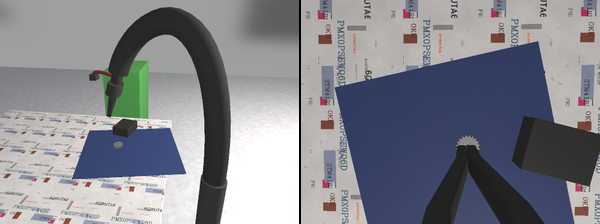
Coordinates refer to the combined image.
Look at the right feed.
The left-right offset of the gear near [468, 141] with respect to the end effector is 1.7cm to the right.
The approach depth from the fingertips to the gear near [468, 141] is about 13.1cm.
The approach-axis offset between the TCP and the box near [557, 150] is 9.4cm.
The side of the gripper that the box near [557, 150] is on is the right.
